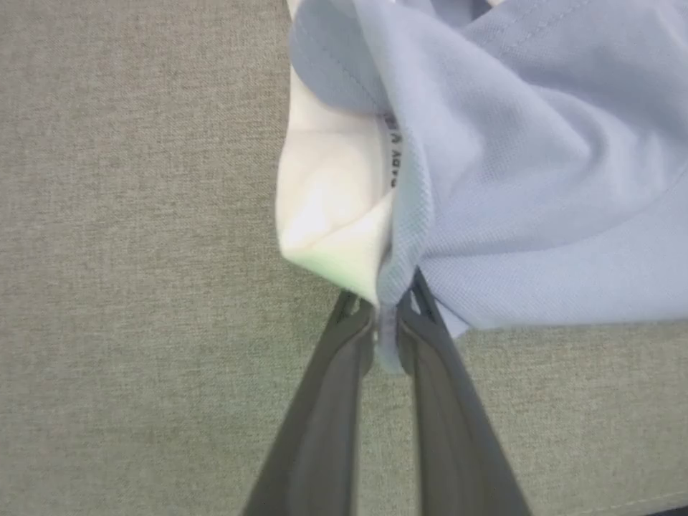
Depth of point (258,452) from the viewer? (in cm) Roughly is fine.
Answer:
14 cm.
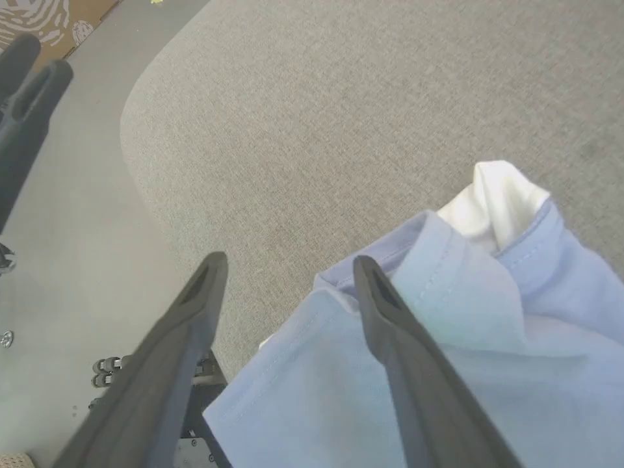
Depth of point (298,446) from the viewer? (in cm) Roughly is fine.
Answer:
17 cm.
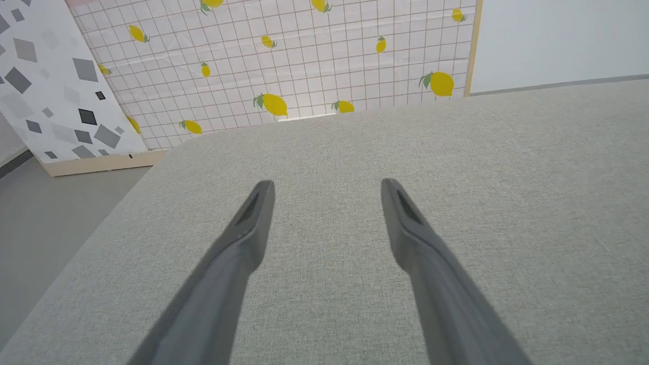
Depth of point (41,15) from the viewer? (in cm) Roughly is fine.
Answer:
74 cm.
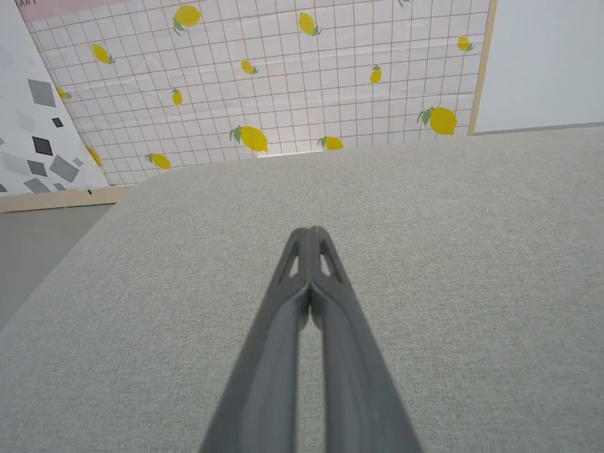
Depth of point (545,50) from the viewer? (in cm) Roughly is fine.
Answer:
91 cm.
